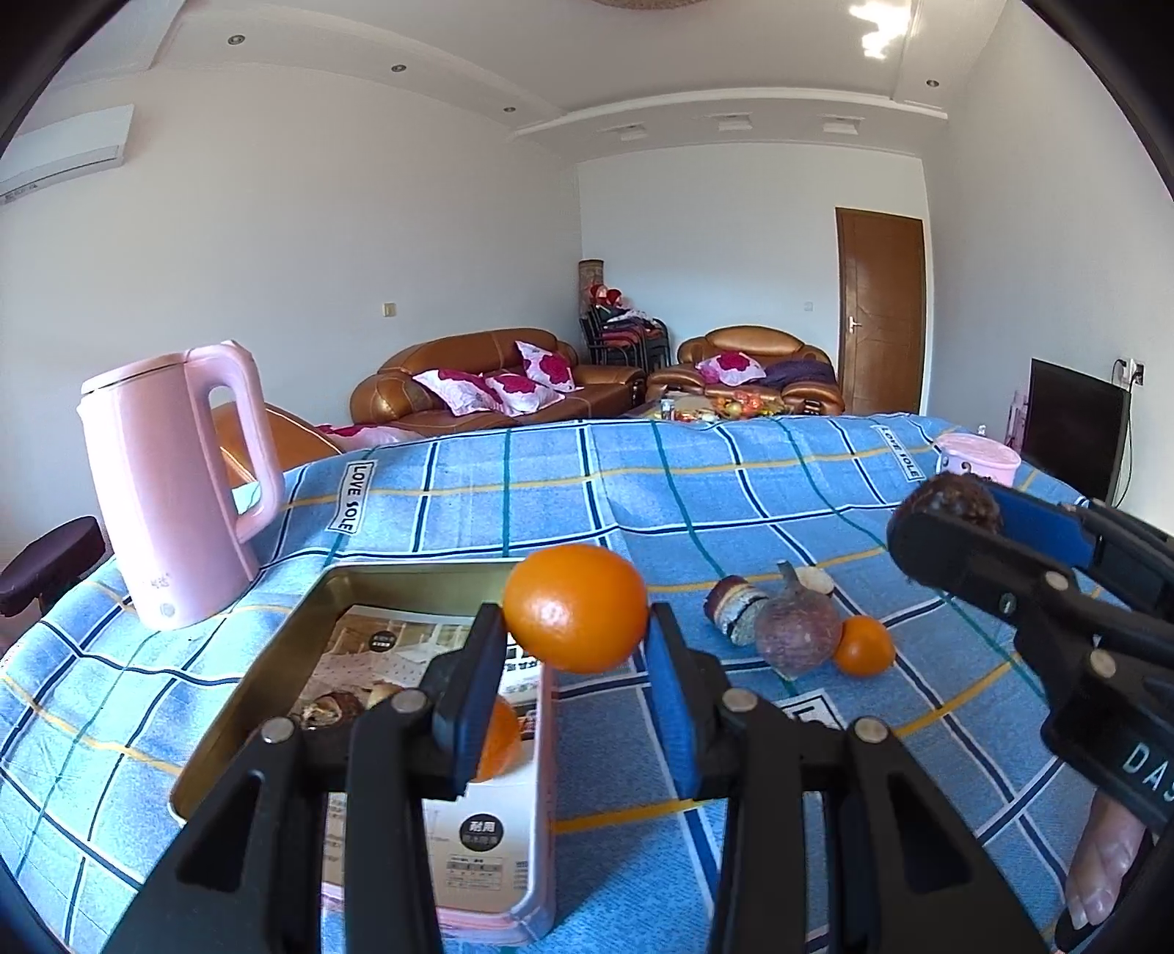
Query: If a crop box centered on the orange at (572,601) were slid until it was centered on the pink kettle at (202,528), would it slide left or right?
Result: left
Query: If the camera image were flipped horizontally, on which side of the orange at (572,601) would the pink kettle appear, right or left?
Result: right
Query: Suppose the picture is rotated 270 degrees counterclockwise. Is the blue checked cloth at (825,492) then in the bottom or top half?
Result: bottom
